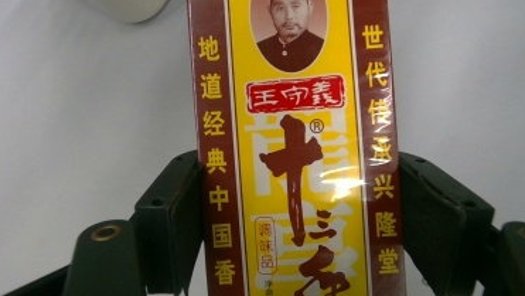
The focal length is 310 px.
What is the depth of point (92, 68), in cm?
20.2
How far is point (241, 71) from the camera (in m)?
0.078
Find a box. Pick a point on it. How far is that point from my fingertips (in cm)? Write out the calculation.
Where the fingertips would meet: at (292, 171), depth ≈ 11.2 cm
Box: at (290, 40), depth ≈ 7.8 cm
Forward = object depth - fingertip depth = 7.8 - 11.2 = -3.4 cm
Right of the fingertips ≈ -0.4 cm
Down from the fingertips ≈ -3.5 cm
Straight-line distance = √(forward² + right² + down²) = √((-3.4)² + (-0.4)² + (-3.5)²) = 4.9 cm
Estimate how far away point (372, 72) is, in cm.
7.8
